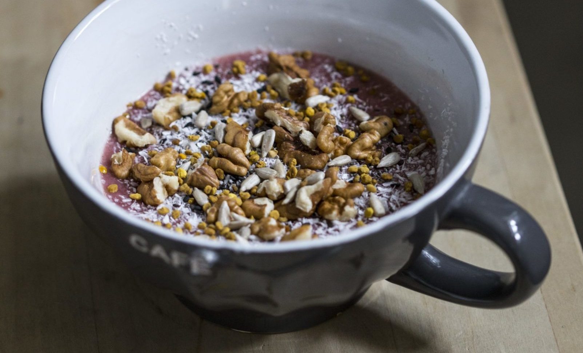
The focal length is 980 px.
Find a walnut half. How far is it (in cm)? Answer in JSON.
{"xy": [132, 133], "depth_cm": 29.9}
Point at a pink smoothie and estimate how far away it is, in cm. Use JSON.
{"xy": [322, 76], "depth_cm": 32.2}
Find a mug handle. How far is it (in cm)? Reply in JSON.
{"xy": [475, 277], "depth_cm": 26.9}
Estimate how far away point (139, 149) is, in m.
0.299
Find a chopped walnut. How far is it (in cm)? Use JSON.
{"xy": [305, 200], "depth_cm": 27.1}
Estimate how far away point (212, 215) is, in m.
0.273
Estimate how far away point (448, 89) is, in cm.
29.0
